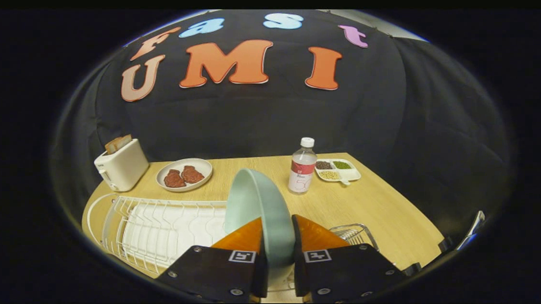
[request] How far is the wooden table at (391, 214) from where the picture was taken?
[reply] 12.2 inches
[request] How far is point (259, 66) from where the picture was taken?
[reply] 19.2 inches
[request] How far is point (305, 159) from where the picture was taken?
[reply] 13.8 inches
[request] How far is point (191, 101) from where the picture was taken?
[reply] 20.3 inches
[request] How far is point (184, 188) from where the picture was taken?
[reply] 14.9 inches
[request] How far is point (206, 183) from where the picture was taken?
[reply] 17.2 inches
